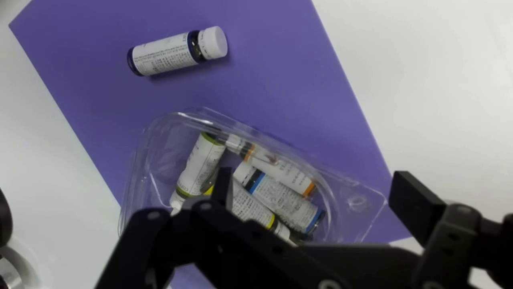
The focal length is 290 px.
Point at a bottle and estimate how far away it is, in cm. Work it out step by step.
Location: (301, 216)
Opposite edges: (269, 208), (284, 185)
Apparent size = √((284 − 269)² + (208 − 185)²) = 27 px
Real size ≈ 2.3 cm
Depth = focal length × real size ÷ apparent size = 290 × 2.3 ÷ 27 = 24.7 cm
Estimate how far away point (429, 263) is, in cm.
7.8
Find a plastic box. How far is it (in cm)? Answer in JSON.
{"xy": [353, 203], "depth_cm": 17.6}
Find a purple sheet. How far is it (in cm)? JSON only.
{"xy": [277, 85], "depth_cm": 23.2}
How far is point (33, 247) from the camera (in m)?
0.383
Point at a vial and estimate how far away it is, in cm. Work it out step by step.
Location: (189, 48)
Opposite edges: (128, 65), (225, 39)
Apparent size = √((225 − 128)² + (65 − 39)²) = 100 px
Real size ≈ 8.1 cm
Depth = focal length × real size ÷ apparent size = 290 × 8.1 ÷ 100 = 23.5 cm
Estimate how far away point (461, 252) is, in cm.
8.6
